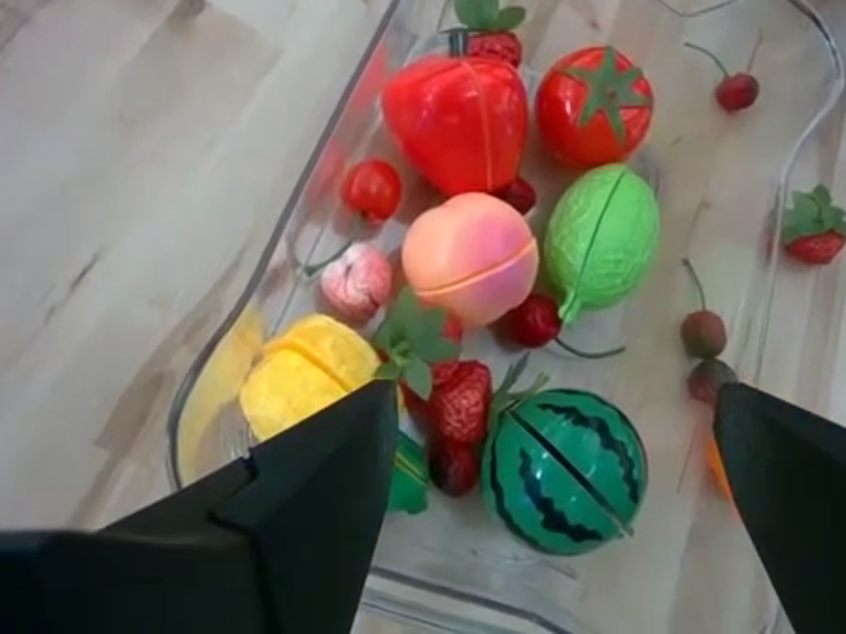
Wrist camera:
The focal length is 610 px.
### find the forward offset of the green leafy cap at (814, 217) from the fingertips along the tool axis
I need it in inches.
9.4 in.

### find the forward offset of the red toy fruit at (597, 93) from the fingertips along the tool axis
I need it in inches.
7.3 in.

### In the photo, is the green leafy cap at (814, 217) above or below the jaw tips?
Above.

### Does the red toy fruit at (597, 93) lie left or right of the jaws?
Right.

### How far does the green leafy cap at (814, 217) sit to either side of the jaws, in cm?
Right 16.3 cm.

